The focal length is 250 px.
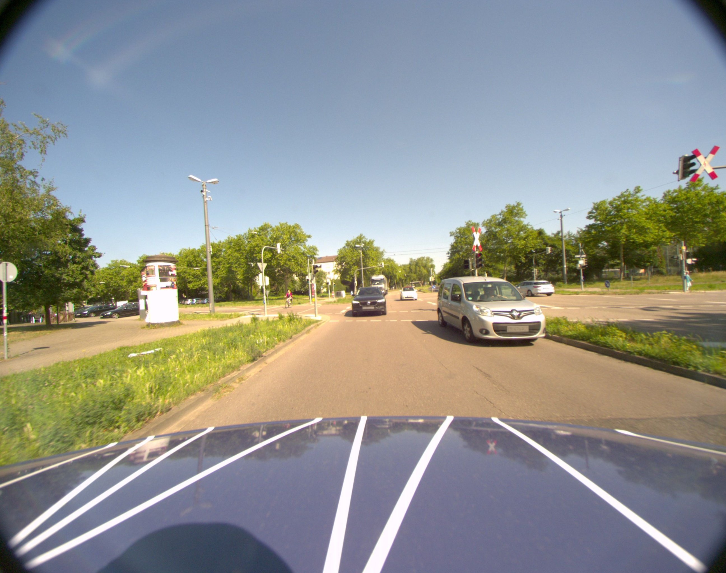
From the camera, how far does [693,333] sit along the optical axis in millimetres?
6893

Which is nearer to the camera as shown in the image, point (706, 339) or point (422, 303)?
point (706, 339)

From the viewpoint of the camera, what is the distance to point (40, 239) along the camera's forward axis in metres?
14.6

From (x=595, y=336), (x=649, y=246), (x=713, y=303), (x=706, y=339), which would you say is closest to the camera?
(x=595, y=336)

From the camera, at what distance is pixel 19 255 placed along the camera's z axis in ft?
45.7

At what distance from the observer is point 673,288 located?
21757 mm

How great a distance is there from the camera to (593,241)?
40320mm

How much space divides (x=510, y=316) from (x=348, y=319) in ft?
27.9

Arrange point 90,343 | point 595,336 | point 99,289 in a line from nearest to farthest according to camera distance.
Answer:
point 595,336 < point 90,343 < point 99,289

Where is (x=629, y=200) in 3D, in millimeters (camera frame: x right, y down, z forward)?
(36460, -12206, 35099)

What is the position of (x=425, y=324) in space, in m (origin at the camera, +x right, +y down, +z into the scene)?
(2.54, 1.45, 10.68)

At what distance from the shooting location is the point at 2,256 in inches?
545

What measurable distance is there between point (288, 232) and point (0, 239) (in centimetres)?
3741

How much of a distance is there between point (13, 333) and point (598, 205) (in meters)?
61.5

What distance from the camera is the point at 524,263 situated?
163ft

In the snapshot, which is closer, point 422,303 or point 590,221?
point 422,303

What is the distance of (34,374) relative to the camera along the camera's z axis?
20.4 ft

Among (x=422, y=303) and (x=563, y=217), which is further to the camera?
(x=563, y=217)

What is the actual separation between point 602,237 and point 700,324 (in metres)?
38.3

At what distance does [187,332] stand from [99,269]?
13.2m

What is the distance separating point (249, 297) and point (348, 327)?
207 feet

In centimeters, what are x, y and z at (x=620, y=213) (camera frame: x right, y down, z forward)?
(3579, -1065, 3568)

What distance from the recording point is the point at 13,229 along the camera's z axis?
44.0 feet
